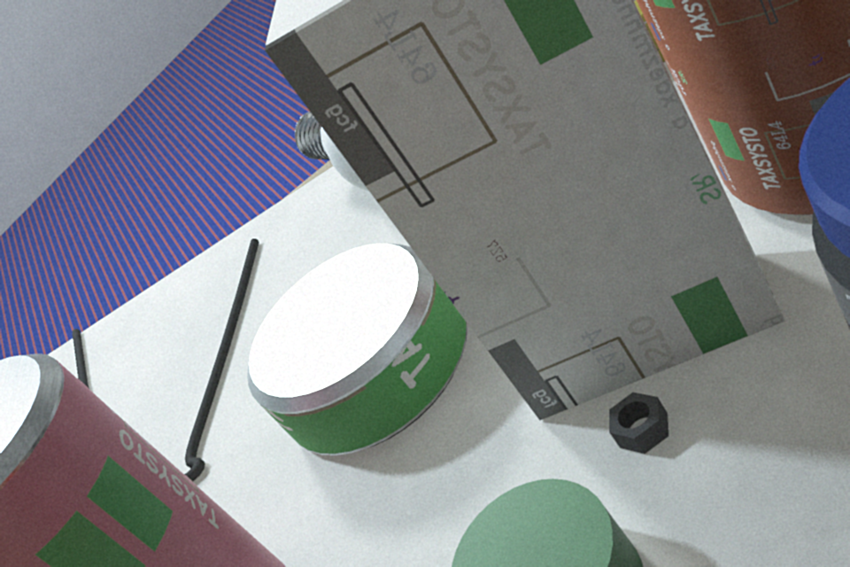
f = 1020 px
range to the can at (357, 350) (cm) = 36.6
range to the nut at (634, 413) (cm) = 32.0
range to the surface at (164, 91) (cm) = 335.6
